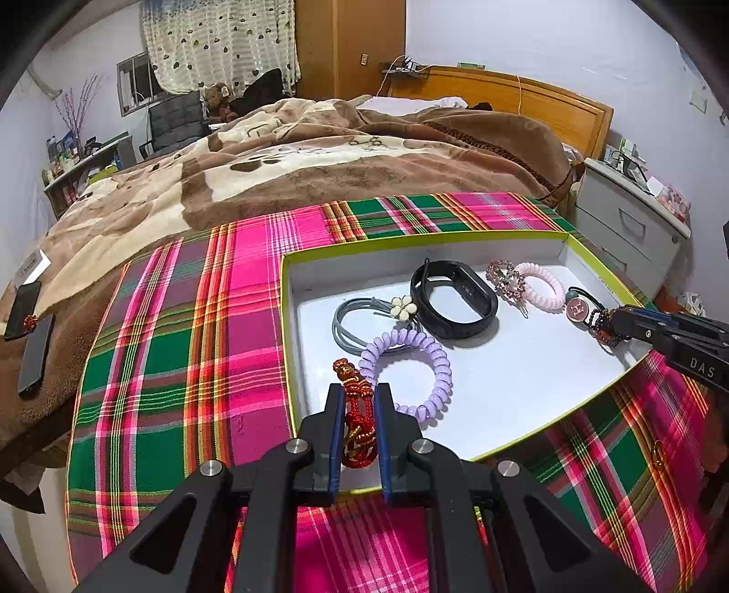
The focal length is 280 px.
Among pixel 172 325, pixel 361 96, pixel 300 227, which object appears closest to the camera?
pixel 172 325

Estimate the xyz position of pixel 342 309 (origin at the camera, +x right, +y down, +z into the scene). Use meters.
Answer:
(-0.012, -0.006, 0.187)

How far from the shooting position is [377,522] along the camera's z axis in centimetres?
10.2

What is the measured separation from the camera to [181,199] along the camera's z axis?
482 millimetres

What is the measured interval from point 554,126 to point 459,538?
141.6 cm

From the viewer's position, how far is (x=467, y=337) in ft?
0.565

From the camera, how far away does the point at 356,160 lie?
58.8 centimetres

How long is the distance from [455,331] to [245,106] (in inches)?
91.51

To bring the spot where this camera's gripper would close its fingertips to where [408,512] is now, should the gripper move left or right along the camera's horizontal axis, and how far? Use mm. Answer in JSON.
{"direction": "right", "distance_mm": 22}

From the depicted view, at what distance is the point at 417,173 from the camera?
54.7cm

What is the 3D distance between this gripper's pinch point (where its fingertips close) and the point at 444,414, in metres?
0.048

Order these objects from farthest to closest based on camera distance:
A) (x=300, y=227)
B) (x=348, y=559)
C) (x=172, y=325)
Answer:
(x=300, y=227) > (x=172, y=325) > (x=348, y=559)

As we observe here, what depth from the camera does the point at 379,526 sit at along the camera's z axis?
0.333ft

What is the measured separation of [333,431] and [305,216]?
0.254m

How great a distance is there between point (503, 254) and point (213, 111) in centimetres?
241.9

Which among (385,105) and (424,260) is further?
(385,105)

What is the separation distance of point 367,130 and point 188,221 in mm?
804

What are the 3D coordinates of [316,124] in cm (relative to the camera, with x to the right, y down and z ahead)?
(-15.9, -69.4, 81.7)

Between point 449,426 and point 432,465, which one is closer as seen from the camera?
point 432,465

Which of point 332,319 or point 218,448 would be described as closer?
point 218,448

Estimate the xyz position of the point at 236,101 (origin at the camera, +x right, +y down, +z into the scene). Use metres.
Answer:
(-0.963, -1.672, 1.505)

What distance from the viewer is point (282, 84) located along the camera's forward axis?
1674 mm

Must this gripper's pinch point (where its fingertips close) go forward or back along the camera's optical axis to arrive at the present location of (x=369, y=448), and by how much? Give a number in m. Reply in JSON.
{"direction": "back", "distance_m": 0.022}

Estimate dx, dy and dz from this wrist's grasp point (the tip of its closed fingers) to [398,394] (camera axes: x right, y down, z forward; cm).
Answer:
(2.0, 0.6, 1.7)

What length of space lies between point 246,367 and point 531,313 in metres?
0.206

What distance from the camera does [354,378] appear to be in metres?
0.130

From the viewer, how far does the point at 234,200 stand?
0.457m
